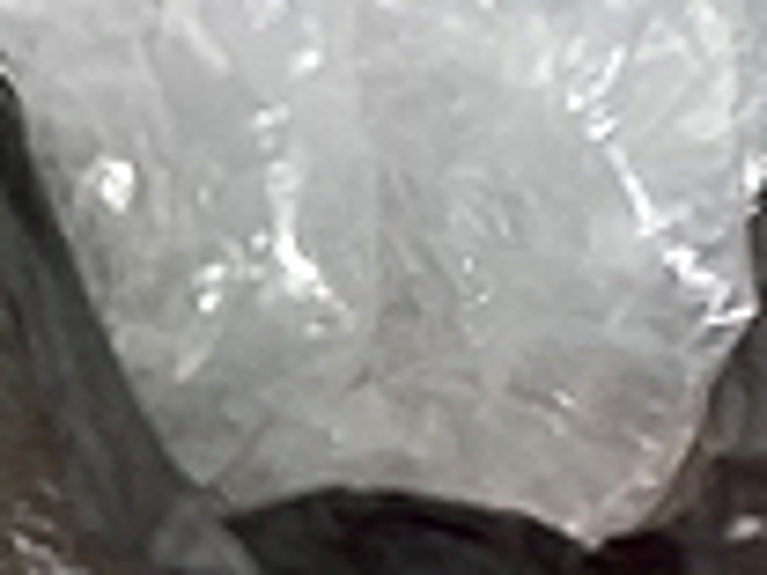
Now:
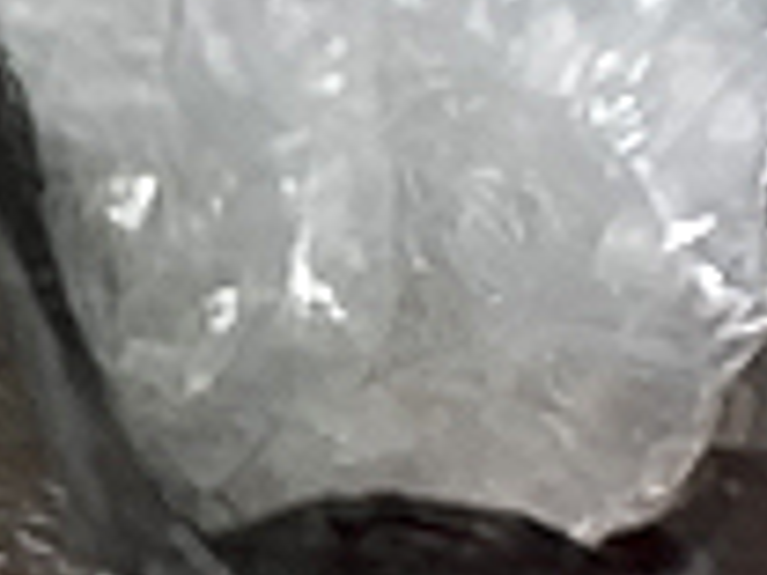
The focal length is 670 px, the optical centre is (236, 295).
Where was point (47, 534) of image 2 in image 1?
[41, 535]
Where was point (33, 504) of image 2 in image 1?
[28, 505]
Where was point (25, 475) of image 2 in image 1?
[24, 474]
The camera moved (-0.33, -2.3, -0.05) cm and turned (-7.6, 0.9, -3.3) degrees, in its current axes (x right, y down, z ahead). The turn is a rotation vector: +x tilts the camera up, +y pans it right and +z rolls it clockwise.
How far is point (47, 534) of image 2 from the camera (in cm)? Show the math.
Same point in image 1: (41, 535)
Lens distortion: small
With the camera's turn undone = (41, 535) rotated by (7.6, -0.9, 3.3) degrees = (26, 428)
Disparity in y = 428 − 534 = -106 px
Pixels from centre = 428 − 295 = 133 px
Depth = (focal length × move down − pixels from centre × move ahead) ÷ disparity = (670 × (-2.3) − 133 × (-0.05)) ÷ (-106) = (-1541 − (-6.65)) ÷ (-106) = -1534.35 ÷ (-106) = 14.5 cm
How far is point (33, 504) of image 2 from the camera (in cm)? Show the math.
Same point in image 1: (28, 505)
Lens distortion: small
With the camera's turn undone = (28, 505) rotated by (7.6, -0.9, 3.3) degrees = (14, 399)
Disparity in y = 399 − 504 = -105 px
Pixels from centre = 399 − 295 = 104 px
Depth = (focal length × move down − pixels from centre × move ahead) ÷ disparity = (670 × (-2.3) − 104 × (-0.05)) ÷ (-105) = (-1541 − (-5.2)) ÷ (-105) = -1535.8 ÷ (-105) = 14.6 cm
